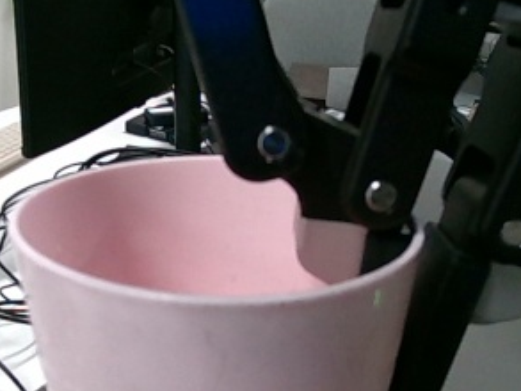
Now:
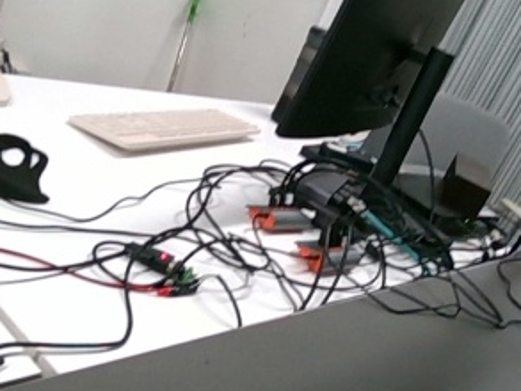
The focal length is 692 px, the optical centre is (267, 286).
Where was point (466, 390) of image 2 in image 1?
hidden
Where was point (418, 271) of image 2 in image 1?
hidden
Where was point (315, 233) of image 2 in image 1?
hidden
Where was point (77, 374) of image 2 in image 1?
out of view
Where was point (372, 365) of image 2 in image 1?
hidden
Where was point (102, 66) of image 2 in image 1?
out of view
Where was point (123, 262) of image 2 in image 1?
out of view
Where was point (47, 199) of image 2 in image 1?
out of view
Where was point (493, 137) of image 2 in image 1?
[359, 12]
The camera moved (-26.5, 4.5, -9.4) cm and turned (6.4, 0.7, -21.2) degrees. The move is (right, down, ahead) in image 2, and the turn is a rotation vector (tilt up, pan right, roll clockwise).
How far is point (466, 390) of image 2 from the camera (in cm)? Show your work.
In image 1: hidden, so can't triangulate
Estimated depth: about 87.0 cm
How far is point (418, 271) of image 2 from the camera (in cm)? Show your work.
In image 1: hidden, so can't triangulate
Estimated depth: about 114.9 cm
